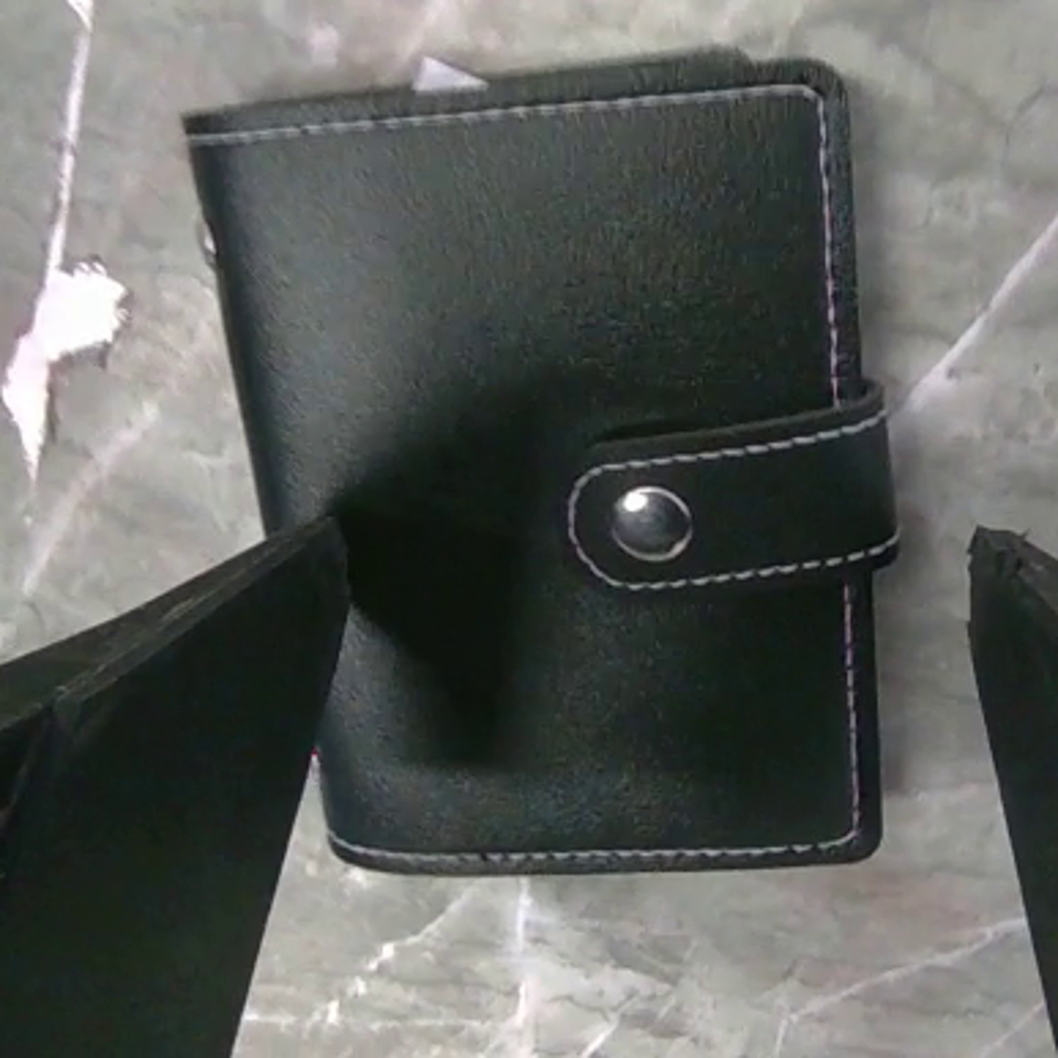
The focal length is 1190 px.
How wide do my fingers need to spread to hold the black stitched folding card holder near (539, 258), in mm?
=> Around 81 mm.
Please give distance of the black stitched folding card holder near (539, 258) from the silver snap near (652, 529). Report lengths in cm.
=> Around 3.5 cm.
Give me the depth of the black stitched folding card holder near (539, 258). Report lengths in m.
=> Around 0.140 m.
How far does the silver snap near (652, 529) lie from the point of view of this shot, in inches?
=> Around 5.6 in.
